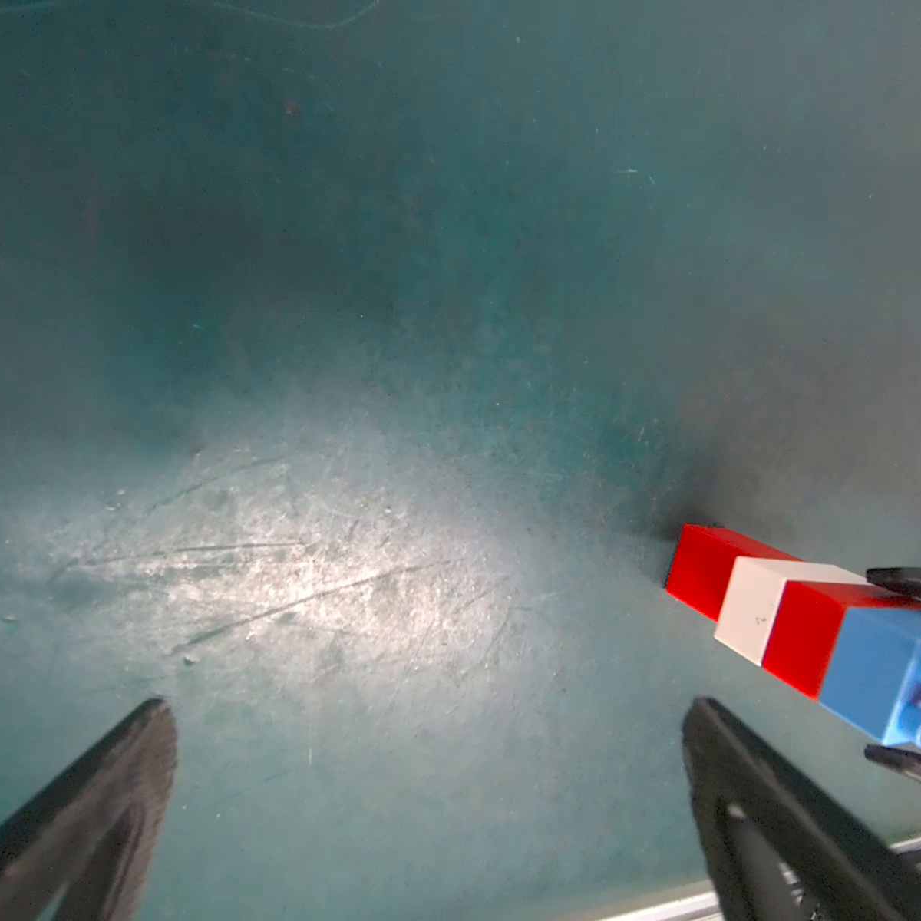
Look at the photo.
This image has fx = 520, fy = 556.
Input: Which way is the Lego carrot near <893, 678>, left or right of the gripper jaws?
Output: Right
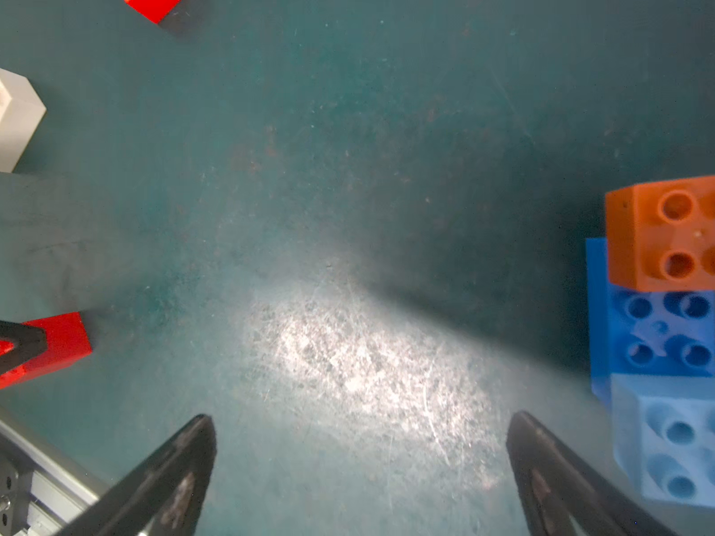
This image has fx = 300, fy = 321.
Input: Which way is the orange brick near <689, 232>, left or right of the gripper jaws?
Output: Right
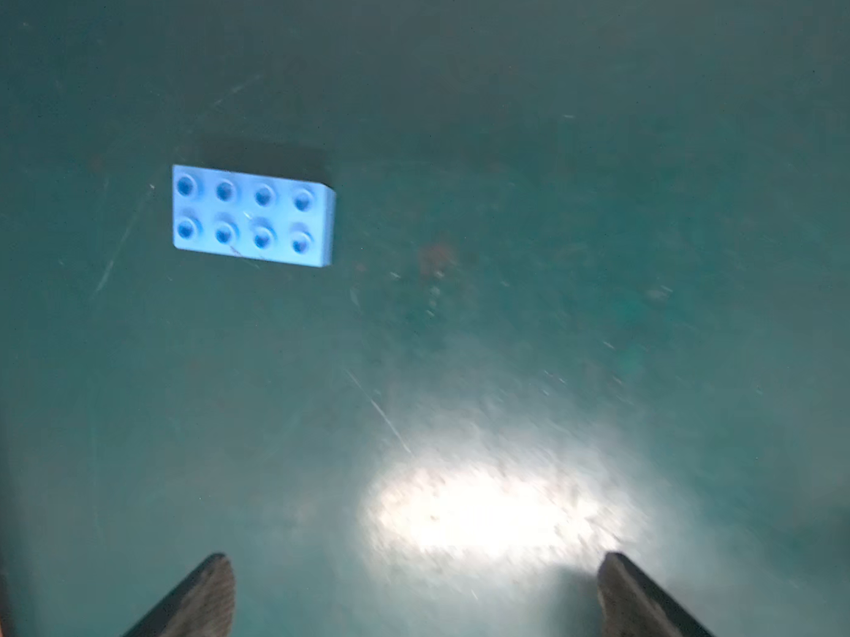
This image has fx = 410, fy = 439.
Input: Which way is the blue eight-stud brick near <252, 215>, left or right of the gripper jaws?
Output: Left
